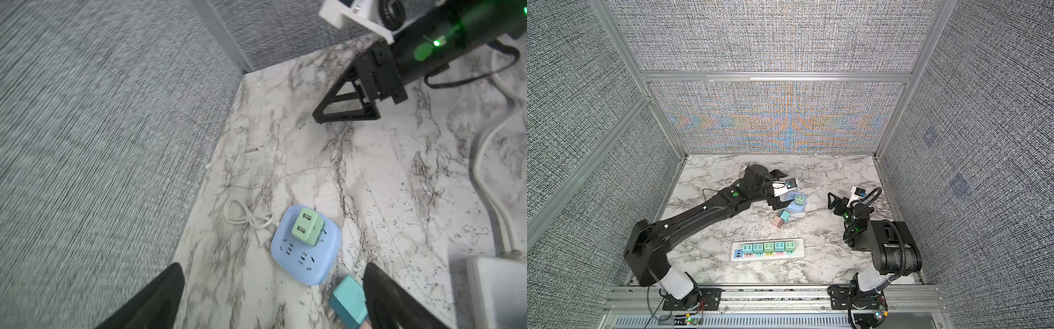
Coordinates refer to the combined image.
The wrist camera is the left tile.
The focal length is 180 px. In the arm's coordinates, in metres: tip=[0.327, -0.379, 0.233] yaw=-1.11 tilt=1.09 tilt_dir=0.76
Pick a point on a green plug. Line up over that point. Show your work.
Green plug: at (308, 230)
Where the gripper would land: (344, 282)
Error right in the picture ≈ -0.027 m
Error up in the picture ≈ 0.056 m
Picture right, in the arm's axes = (cos(yaw), sin(yaw)) = (cos(-1.11), sin(-1.11)) = (0.445, -0.896)
Picture up, in the arm's axes = (-sin(yaw), cos(yaw)) = (0.896, 0.445)
Move = error right × picture right + error up × picture up = -0.027 × (0.445, -0.896) + 0.056 × (0.896, 0.445) = (0.038, 0.049) m
New position = tip + move = (0.327, -0.379) + (0.038, 0.049) = (0.365, -0.330) m
Length of the move = √(0.038² + 0.049²) = 0.062 m
Lined up to begin with (within 0.02 m)? 0.062 ≥ 0.02, so no
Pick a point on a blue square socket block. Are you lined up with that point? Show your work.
Blue square socket block: at (306, 258)
Where the gripper would land: (344, 282)
Error right in the picture ≈ -0.049 m
Error up in the picture ≈ 0.030 m
Picture right, in the arm's axes = (cos(yaw), sin(yaw)) = (cos(-1.11), sin(-1.11)) = (0.445, -0.896)
Picture up, in the arm's axes = (-sin(yaw), cos(yaw)) = (0.896, 0.445)
Move = error right × picture right + error up × picture up = -0.049 × (0.445, -0.896) + 0.030 × (0.896, 0.445) = (0.005, 0.057) m
New position = tip + move = (0.327, -0.379) + (0.005, 0.057) = (0.332, -0.322) m
Length of the move = √(0.005² + 0.057²) = 0.057 m
Lined up (within 0.02 m)? 0.057 ≥ 0.02, so no
